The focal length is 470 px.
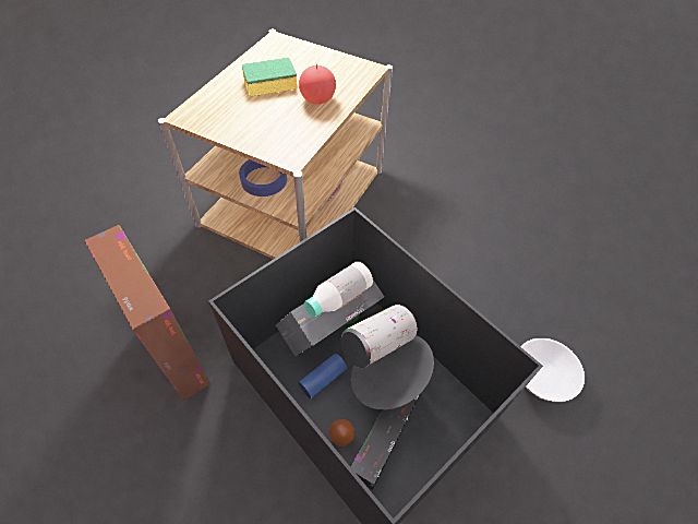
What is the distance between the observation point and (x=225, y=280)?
3.307 feet

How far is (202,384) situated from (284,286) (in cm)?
23.3

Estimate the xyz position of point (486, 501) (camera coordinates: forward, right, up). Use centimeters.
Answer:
(76.6, 22.3, -38.7)

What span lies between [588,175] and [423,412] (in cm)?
79.2

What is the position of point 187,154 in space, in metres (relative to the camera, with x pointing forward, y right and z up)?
(1.238, -0.424, 0.281)

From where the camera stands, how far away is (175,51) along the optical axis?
1.525 metres

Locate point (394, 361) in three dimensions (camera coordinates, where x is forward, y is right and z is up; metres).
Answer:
(0.816, 0.078, -0.172)

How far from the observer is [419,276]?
0.793 m

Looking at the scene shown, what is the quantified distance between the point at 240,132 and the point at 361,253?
314 mm

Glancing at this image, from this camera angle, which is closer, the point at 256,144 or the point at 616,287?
the point at 256,144

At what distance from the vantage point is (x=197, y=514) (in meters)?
0.745

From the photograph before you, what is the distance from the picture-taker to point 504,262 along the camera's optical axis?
1.054m

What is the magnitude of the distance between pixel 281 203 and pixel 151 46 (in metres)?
0.983

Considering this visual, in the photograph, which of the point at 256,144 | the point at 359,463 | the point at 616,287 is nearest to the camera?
the point at 359,463

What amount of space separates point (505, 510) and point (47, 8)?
2.056 meters

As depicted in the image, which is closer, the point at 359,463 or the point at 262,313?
the point at 359,463

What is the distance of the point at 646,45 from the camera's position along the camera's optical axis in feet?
5.321

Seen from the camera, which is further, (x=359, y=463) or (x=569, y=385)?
(x=569, y=385)

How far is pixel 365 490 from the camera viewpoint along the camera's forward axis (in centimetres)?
56.9

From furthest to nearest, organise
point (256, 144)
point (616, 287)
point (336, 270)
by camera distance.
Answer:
point (616, 287), point (336, 270), point (256, 144)

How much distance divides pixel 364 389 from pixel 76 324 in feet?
1.933

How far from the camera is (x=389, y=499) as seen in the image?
76.2 cm

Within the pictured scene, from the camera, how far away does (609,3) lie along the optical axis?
5.888 ft
